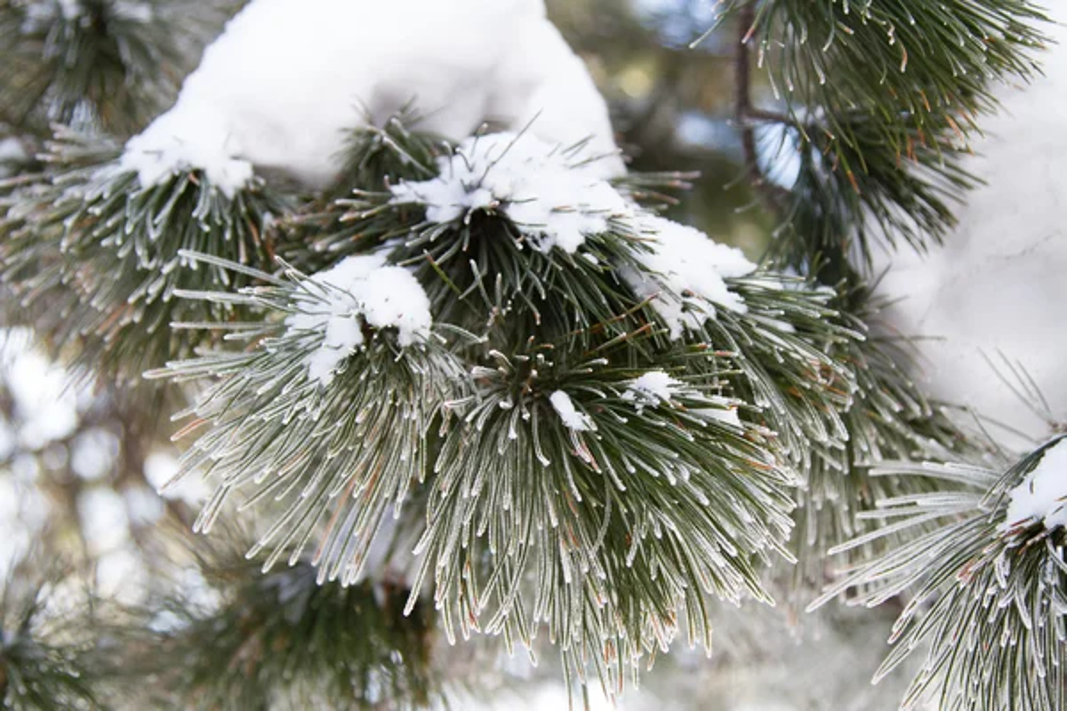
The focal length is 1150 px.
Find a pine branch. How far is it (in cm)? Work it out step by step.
Position in the image: (527, 404)
Edge pixels: (159, 372), (836, 441)
Apparent size = √((836 - 159)² + (441 - 372)²) = 681 px
Physical size ≈ 27.1 cm
Distance = focal length · physical size / apparent size = 1150 · 27.1 / 681 = 45.8 cm
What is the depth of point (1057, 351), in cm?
54.5
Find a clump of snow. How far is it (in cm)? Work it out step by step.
Position in the image: (521, 189)
Edge pixels: (393, 187), (632, 205)
Apparent size = √((632 - 393)² + (205 - 187)²) = 240 px
Physical size ≈ 10.3 cm
Distance = focal length · physical size / apparent size = 1150 · 10.3 / 240 = 49.4 cm
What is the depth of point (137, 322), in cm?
54.2
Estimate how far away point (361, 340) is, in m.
0.449
